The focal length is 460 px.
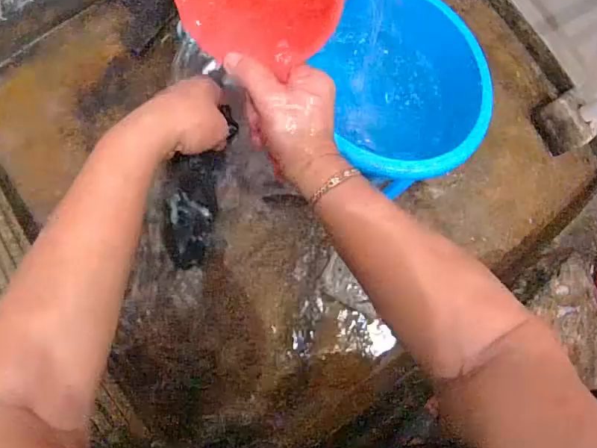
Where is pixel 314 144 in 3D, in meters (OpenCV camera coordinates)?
(0.013, -0.063, 0.359)

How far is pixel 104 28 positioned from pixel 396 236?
0.62m

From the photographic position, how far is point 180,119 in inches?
12.54

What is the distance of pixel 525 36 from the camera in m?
0.83

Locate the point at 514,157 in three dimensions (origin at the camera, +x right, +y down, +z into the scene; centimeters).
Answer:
(40.4, -13.2, 78.9)

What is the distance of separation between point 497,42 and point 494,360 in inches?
31.14

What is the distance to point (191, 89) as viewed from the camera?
1.123 feet

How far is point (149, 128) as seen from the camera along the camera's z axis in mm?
304

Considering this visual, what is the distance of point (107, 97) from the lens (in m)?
0.67

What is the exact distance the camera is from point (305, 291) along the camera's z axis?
2.267 feet

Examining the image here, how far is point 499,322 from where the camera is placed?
0.948ft

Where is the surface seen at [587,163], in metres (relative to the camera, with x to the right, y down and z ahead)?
(0.609, -0.144, 0.826)

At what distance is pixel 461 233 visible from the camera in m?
0.77

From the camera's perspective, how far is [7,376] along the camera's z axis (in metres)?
0.21

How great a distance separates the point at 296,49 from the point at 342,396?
0.51 metres
